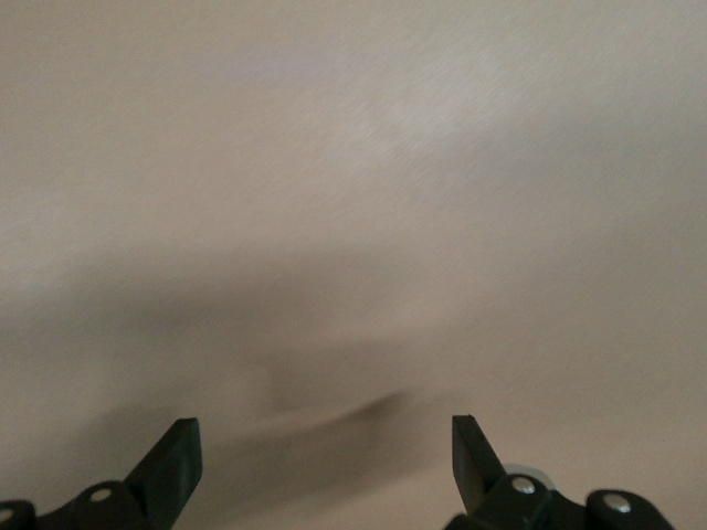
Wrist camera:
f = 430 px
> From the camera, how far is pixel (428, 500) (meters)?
0.186 metres
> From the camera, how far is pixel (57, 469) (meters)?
0.172 metres
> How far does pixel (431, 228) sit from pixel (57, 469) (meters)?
0.180 metres
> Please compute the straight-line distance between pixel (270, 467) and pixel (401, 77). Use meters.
0.169 metres
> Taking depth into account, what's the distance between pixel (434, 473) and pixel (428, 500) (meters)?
0.012 metres
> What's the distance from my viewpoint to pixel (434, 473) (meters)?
0.189 metres
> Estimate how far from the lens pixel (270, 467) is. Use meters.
0.181 metres
